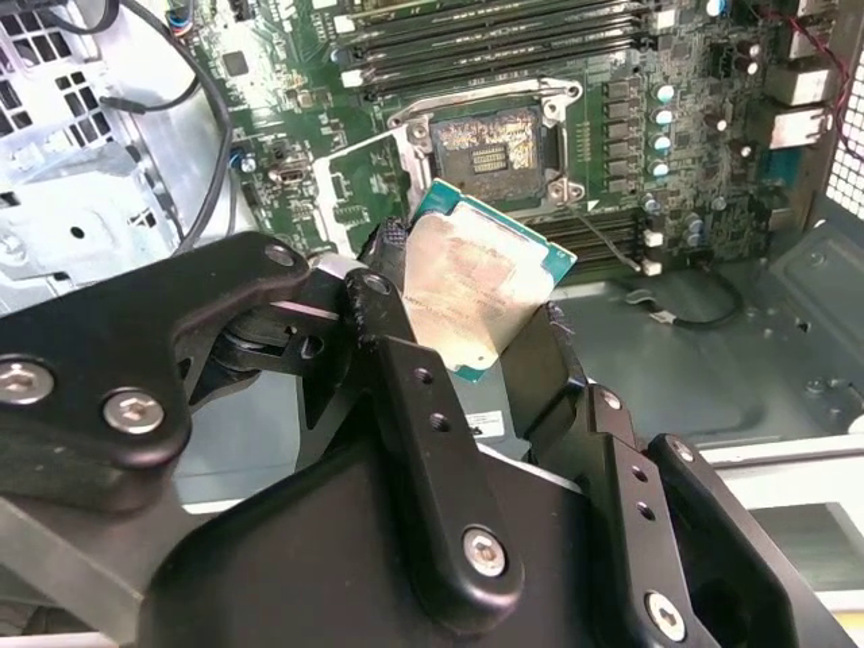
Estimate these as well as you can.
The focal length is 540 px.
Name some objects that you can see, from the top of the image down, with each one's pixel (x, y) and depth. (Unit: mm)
- black cable: [134, 107], 289 mm
- green motherboard: [633, 123], 283 mm
- black cable: [658, 312], 310 mm

